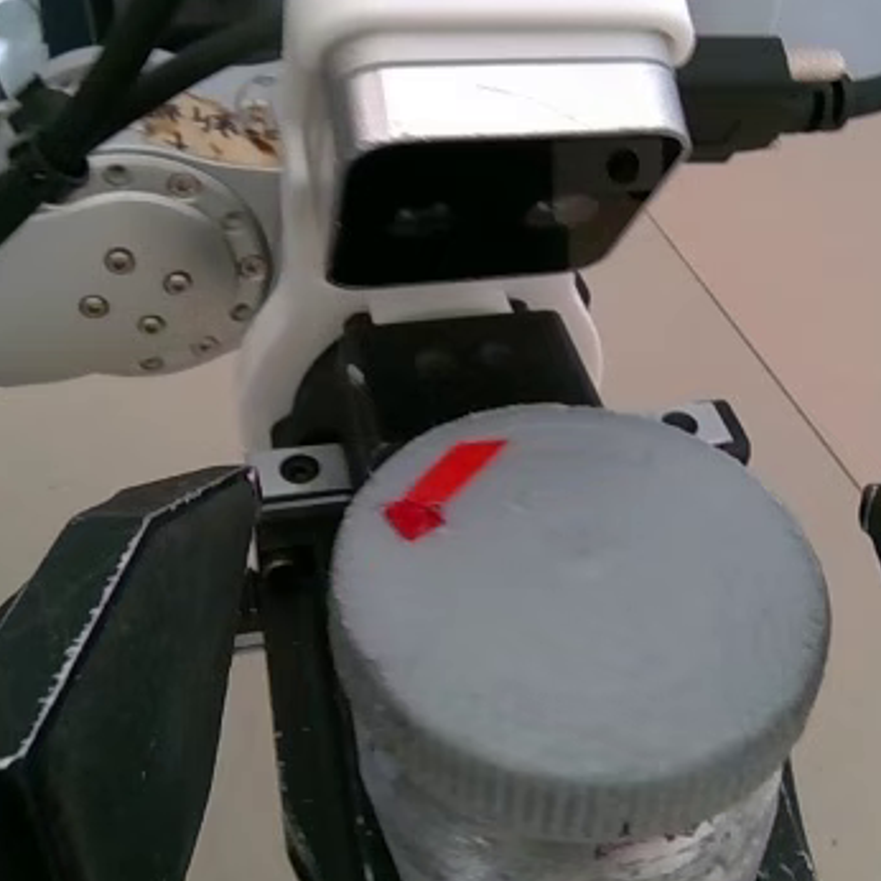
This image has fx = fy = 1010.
To fit around the lid, the fingers should spread 44 mm.
